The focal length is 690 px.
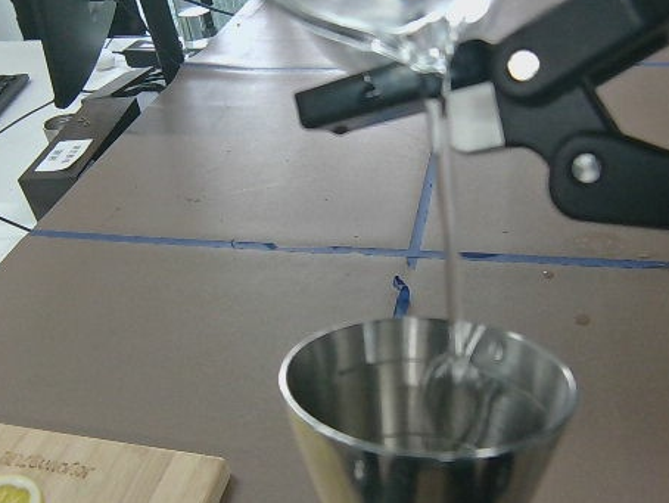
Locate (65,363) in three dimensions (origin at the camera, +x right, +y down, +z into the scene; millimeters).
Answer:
(-215, 89, 558)

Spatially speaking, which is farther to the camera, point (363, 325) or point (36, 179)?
point (36, 179)

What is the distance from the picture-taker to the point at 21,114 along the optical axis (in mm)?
1211

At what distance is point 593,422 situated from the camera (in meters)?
0.449

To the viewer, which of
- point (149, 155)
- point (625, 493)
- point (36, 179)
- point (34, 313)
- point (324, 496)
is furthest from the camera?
point (36, 179)

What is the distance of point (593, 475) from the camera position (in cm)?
42.0

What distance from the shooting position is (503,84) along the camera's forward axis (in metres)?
0.123

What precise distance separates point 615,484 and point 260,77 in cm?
73.0

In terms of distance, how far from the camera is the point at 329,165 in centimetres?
75.2

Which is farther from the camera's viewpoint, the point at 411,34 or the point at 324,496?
the point at 324,496

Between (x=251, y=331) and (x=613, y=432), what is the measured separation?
282 millimetres

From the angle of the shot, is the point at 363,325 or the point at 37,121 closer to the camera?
the point at 363,325

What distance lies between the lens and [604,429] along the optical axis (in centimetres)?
44.4

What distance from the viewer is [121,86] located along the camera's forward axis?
113.5 cm

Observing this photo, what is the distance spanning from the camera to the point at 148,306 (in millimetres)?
602

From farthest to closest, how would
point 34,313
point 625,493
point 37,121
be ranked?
1. point 37,121
2. point 34,313
3. point 625,493

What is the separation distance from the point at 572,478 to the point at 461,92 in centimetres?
35.9

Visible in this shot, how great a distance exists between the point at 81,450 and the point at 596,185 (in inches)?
17.06

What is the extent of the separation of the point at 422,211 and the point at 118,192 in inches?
13.31

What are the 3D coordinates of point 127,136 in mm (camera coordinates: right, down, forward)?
(-259, -144, 867)

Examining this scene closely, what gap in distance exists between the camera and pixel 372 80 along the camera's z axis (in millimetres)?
136

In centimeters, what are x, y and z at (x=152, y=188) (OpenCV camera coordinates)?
(-19.9, -7.0, 75.9)

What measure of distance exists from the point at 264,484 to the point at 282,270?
21.7cm
